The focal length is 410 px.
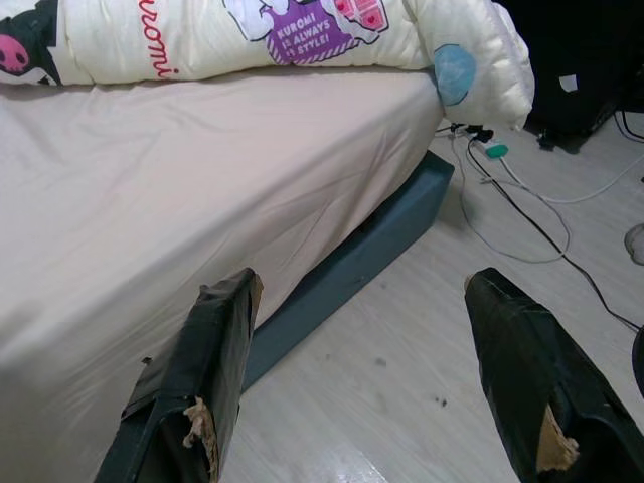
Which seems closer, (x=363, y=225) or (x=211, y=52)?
(x=211, y=52)

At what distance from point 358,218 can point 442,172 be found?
25.5 cm

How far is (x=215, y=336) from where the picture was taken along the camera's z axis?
2.85 inches

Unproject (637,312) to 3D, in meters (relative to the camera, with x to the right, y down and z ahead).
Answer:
(0.631, 0.151, 0.806)

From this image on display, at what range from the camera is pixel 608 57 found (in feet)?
2.827

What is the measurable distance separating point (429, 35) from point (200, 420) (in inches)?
22.92

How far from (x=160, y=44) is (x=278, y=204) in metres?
0.266

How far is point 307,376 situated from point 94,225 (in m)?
0.477

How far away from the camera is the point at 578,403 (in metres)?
0.062

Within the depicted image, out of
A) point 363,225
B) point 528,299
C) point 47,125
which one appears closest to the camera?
point 528,299

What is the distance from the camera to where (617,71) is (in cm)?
87.3

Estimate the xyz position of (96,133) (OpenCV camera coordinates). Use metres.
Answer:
(-0.284, -0.131, 0.515)

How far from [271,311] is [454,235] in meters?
0.536

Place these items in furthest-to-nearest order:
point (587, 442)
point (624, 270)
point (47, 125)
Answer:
1. point (624, 270)
2. point (47, 125)
3. point (587, 442)

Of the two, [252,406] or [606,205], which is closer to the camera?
[252,406]

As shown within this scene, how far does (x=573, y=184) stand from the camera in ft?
3.331

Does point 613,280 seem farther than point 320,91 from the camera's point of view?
Yes

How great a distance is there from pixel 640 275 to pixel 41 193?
3.527 ft

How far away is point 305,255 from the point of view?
1.880 feet

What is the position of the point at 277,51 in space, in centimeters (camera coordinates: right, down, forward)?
(-5.7, -24.1, 53.2)

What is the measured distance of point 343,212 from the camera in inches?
22.78

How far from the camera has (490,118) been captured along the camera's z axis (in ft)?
1.921

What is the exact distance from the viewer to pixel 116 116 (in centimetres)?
53.2
